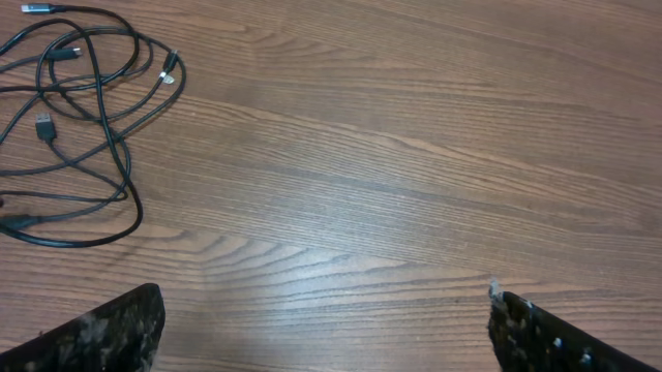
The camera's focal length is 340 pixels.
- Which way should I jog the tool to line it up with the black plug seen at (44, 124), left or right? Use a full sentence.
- To line up with the black plug seen at (44, 124), the gripper must shift left.
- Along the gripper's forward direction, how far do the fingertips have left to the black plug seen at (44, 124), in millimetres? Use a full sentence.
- The gripper's remaining advance to be level with the black plug seen at (44, 124) is 273mm.
